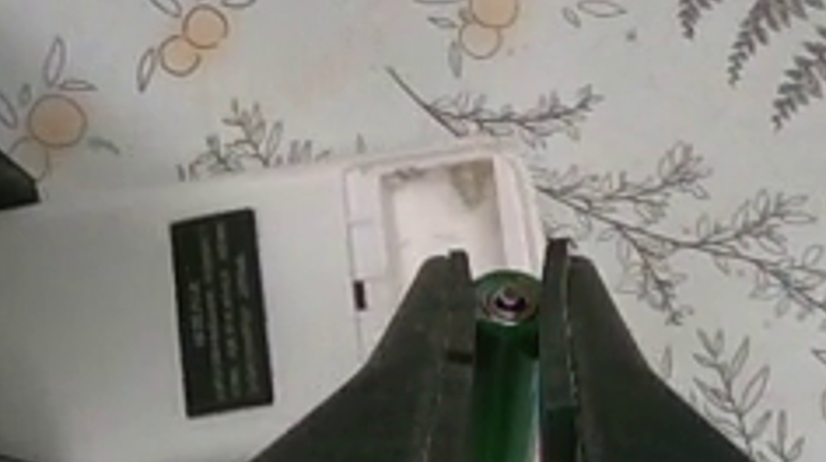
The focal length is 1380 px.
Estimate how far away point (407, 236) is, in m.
0.266
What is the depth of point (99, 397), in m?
0.259
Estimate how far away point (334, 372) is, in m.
0.255
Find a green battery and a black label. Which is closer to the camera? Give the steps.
Green battery: pixel (505, 362), depth ≈ 12.5 cm
Black label: pixel (218, 246), depth ≈ 26.4 cm
Comparison: 12.5 < 26.4
Answer: green battery
